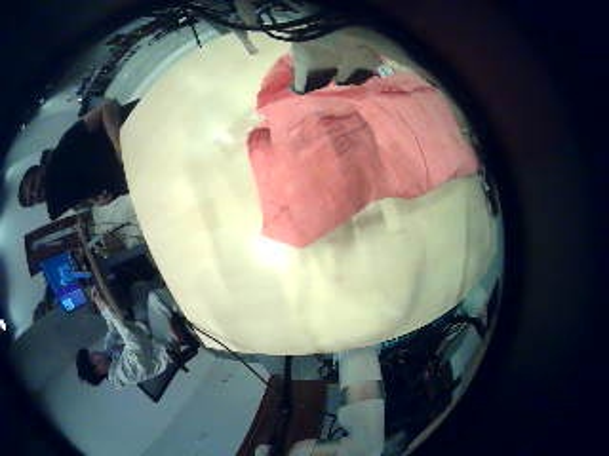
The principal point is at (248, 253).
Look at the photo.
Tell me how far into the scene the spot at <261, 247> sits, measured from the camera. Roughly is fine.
22 cm

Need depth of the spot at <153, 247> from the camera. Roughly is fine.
32 cm

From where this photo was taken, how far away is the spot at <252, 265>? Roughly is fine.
23 cm

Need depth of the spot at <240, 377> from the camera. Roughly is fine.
134 cm

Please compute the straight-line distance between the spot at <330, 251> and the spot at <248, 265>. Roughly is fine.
13 cm

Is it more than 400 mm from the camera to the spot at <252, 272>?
no

